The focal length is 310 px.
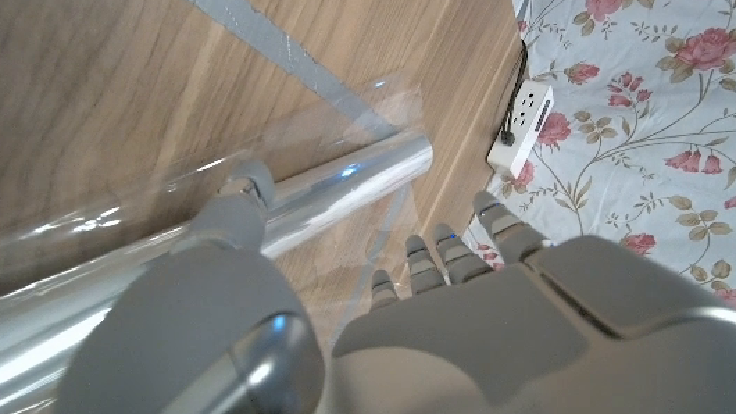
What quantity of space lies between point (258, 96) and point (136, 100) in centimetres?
6.4

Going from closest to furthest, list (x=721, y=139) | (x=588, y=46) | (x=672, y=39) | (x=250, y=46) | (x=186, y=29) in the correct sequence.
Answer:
(x=186, y=29)
(x=250, y=46)
(x=721, y=139)
(x=672, y=39)
(x=588, y=46)

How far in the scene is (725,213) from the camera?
1.269 ft

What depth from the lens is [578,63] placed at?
516mm

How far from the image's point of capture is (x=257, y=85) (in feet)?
0.655

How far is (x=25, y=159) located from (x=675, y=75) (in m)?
0.689

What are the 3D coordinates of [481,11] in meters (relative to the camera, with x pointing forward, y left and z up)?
(0.345, -0.129, 0.204)

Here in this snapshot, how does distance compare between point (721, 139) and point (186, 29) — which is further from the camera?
point (721, 139)

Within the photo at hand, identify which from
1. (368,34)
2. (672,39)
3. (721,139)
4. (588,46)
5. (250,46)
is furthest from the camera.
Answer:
(588,46)

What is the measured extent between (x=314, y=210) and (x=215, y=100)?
8.6cm

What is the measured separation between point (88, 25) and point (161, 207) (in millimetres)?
86

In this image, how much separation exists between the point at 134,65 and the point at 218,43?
0.042 metres

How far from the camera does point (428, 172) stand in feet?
1.310

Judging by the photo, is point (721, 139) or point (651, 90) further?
point (651, 90)

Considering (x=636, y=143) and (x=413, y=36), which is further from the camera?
(x=636, y=143)

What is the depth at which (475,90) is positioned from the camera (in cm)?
40.7

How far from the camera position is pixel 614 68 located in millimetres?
485

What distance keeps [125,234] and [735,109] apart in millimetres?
676

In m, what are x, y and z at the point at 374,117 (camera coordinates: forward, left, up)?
(0.285, -0.007, 0.076)

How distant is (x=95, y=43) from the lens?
143mm

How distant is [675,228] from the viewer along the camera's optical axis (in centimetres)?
41.4

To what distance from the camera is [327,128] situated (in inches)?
9.94

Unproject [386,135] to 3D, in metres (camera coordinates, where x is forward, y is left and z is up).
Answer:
(0.307, -0.019, 0.066)
